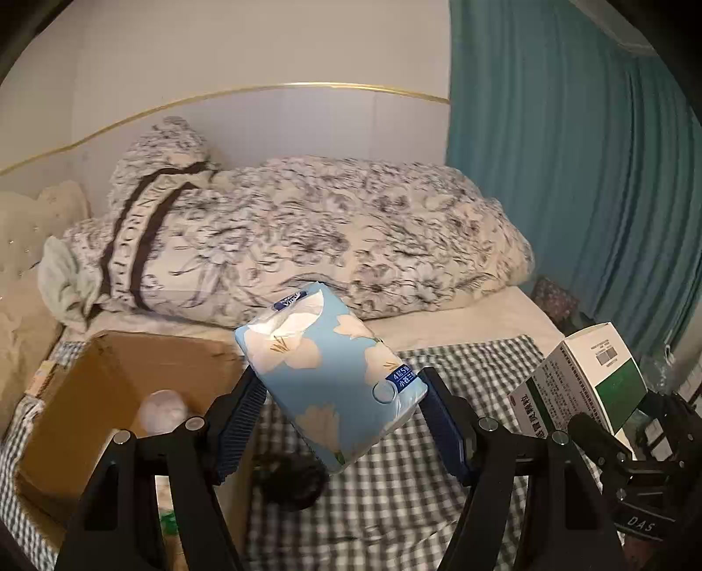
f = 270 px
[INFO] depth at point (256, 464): 11.2 inches.
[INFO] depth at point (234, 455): 2.9 inches.
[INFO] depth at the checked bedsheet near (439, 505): 9.4 inches.
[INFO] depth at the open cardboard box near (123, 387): 11.5 inches.
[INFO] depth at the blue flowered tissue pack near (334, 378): 3.9 inches.
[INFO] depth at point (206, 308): 17.8 inches.
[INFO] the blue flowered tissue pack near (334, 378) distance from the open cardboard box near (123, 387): 15.2 inches.
